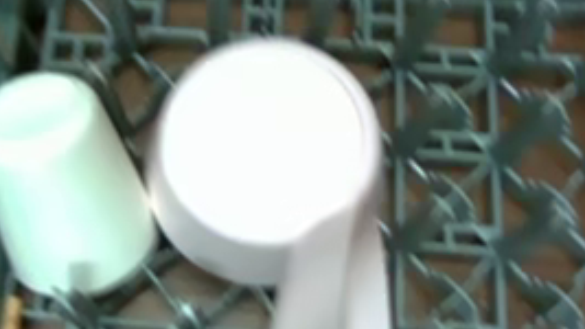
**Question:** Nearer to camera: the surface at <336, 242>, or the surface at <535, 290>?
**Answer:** The surface at <336, 242>

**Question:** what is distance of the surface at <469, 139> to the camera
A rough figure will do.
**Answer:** Around 407 mm

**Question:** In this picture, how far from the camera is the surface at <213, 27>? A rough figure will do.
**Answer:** Around 399 mm

